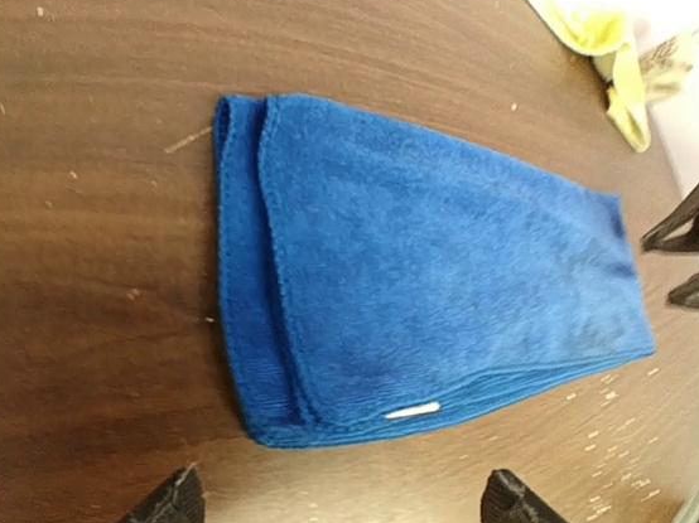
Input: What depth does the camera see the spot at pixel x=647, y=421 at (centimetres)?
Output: 29.9 cm from the camera.
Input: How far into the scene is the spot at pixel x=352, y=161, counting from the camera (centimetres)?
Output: That's 17.8 cm.
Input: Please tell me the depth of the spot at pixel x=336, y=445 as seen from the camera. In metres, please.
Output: The camera is 0.149 m from the spot at pixel x=336, y=445.
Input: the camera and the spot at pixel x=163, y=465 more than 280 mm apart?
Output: no
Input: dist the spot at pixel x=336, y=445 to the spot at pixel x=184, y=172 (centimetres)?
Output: Roughly 11.9 cm in a straight line.
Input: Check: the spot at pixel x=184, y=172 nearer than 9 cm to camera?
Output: no
